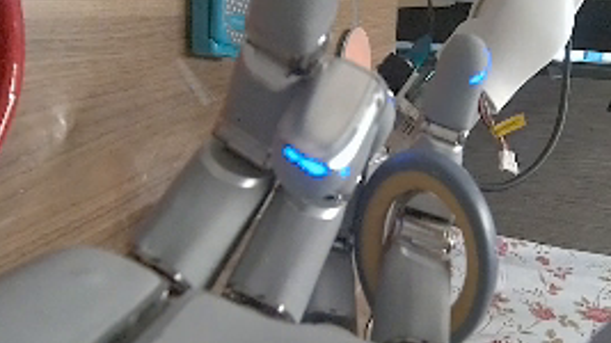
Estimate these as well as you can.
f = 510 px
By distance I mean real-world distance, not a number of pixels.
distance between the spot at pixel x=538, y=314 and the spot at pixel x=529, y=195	128.3 cm
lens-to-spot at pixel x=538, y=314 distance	101.1 cm
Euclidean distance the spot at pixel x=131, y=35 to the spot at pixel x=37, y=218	13.1 cm
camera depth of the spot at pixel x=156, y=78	40.7 cm
